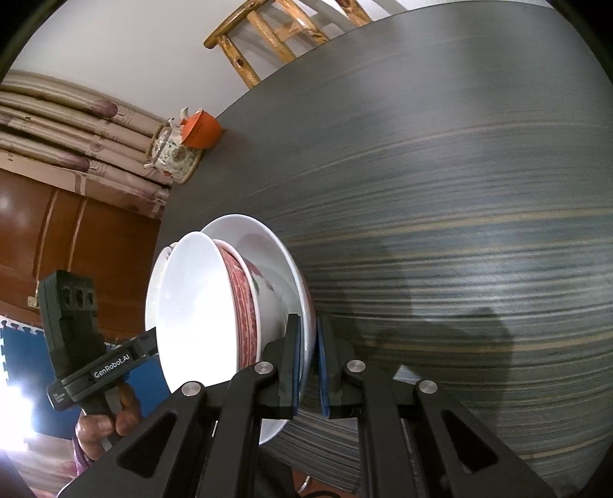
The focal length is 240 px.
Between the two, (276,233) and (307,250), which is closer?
(307,250)

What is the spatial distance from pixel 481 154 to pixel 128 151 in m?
1.05

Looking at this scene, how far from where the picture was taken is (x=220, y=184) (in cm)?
34.7

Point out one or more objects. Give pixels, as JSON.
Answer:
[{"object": "plate", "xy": [284, 261]}]

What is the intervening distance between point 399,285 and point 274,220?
14.3 centimetres

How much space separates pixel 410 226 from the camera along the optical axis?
5.84 inches

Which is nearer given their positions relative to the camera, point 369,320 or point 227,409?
point 227,409

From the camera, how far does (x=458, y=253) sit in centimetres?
12.4

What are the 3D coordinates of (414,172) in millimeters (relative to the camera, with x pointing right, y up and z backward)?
(82, 62, -153)

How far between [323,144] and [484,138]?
6.08 inches

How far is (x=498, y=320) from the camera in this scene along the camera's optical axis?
0.323 ft

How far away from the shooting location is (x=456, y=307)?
4.63 inches

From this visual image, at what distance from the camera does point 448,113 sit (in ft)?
0.46

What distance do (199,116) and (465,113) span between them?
431mm

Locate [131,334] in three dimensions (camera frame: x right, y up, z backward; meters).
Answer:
(-0.800, -0.358, -0.847)

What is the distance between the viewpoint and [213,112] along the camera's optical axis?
72.4 centimetres

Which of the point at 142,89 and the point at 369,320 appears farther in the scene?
the point at 142,89

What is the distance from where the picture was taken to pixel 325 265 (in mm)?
186
